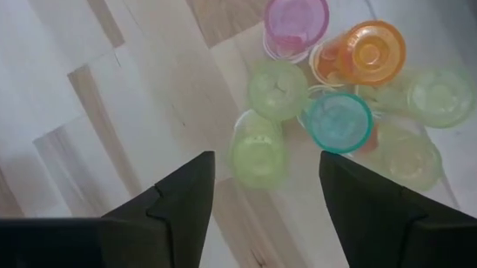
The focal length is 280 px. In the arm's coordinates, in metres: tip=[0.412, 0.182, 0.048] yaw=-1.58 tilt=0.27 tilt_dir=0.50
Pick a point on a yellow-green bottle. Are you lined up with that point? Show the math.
Yellow-green bottle: pixel (258, 150)
Where the gripper would land: (269, 161)
Offset right in the image: about -0.005 m
Offset up in the image: about 0.004 m
Image right, in the arm's axes = (cos(yaw), sin(yaw)) = (cos(-1.58), sin(-1.58)) = (-0.009, -1.000)
Image up, in the arm's axes = (-sin(yaw), cos(yaw)) = (1.000, -0.009)
Move = offset right * image right + offset up * image up = -0.005 * (-0.009, -1.000) + 0.004 * (1.000, -0.009) = (0.004, 0.005) m
New position = tip + move = (0.412, 0.182) + (0.004, 0.005) = (0.416, 0.187) m
Length of the move = sqrt(0.004^2 + 0.005^2) = 0.006 m
Lined up (within 0.02 m)? 0.006 < 0.02, so yes
